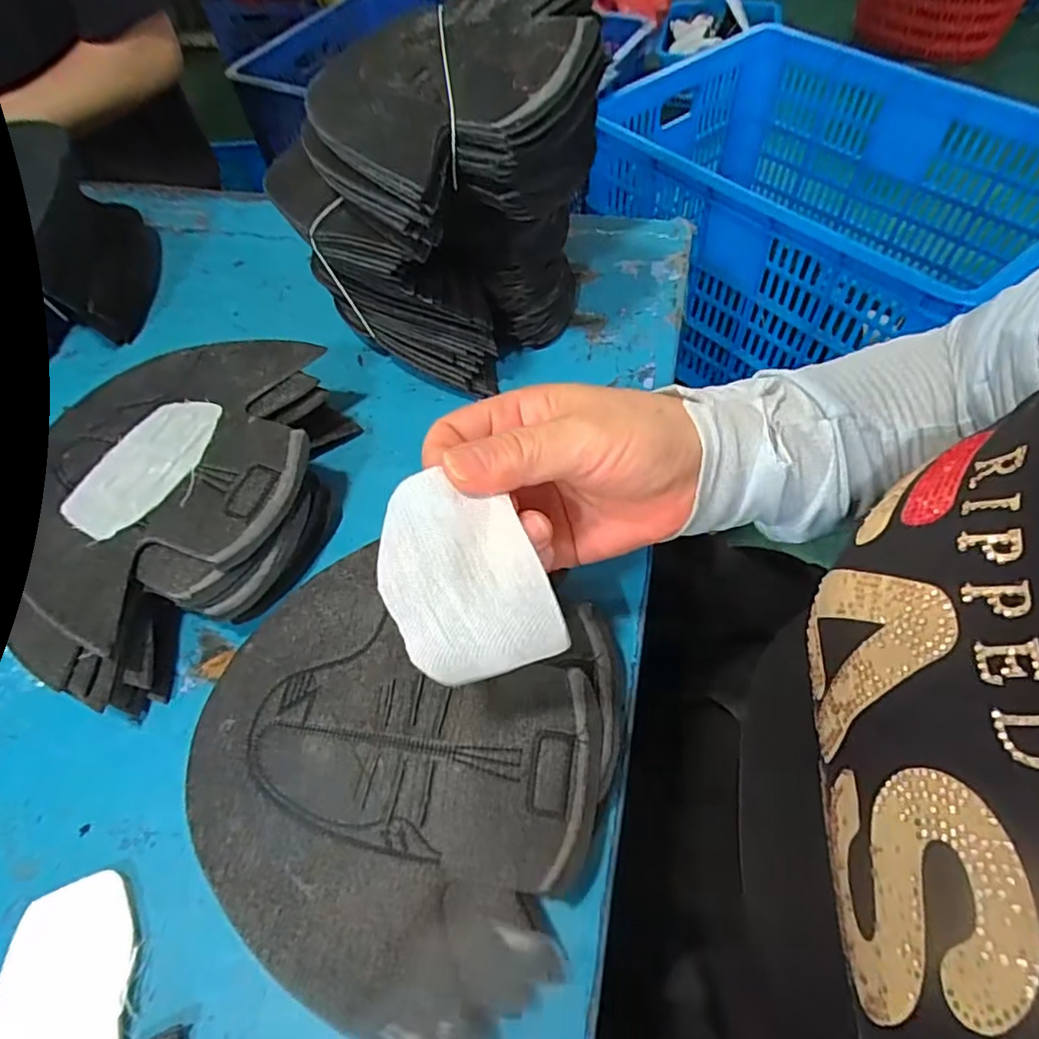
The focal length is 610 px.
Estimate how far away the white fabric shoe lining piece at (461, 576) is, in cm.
21.5
